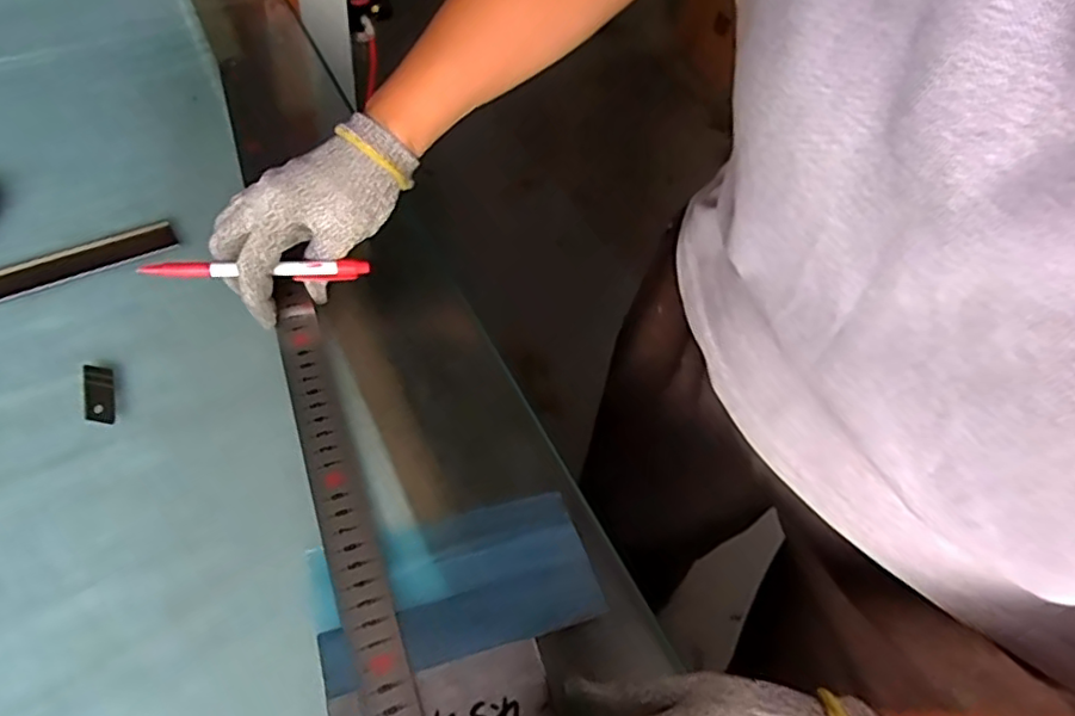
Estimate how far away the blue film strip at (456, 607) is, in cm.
35.6
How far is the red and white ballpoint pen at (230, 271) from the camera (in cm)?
44.4
